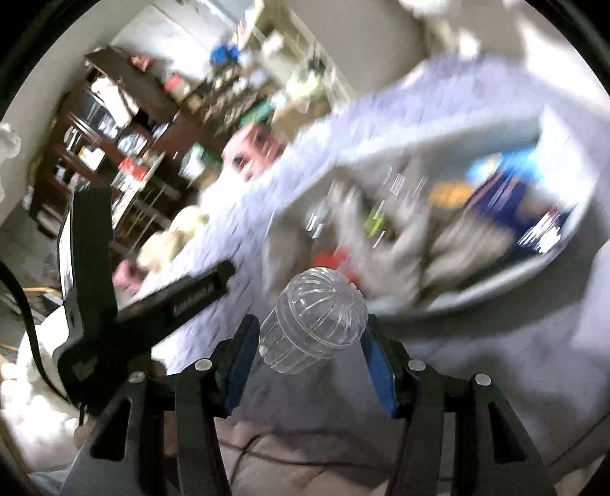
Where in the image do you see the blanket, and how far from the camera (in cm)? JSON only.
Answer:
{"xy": [477, 363], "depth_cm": 15.8}

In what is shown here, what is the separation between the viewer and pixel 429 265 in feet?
0.52

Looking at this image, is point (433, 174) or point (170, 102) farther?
point (170, 102)

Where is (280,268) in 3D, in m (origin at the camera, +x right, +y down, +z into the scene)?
(-0.036, 0.007, 0.284)

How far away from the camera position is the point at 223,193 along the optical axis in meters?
1.59

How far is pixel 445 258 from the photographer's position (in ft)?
0.51

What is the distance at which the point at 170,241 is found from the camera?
1129mm

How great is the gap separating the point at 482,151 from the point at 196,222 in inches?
58.44

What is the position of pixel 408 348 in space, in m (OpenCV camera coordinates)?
(0.095, 0.083, 0.204)

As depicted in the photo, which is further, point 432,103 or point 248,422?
point 432,103

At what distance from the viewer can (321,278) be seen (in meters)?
0.12

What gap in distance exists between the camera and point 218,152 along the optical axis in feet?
6.57

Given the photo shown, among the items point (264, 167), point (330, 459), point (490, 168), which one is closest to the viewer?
point (490, 168)

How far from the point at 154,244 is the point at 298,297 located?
1.34 m

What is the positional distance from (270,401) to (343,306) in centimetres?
22.0

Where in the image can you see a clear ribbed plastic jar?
(313,317)

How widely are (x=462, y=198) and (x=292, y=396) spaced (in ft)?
0.87

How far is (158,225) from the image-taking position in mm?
1879

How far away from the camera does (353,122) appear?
417 millimetres
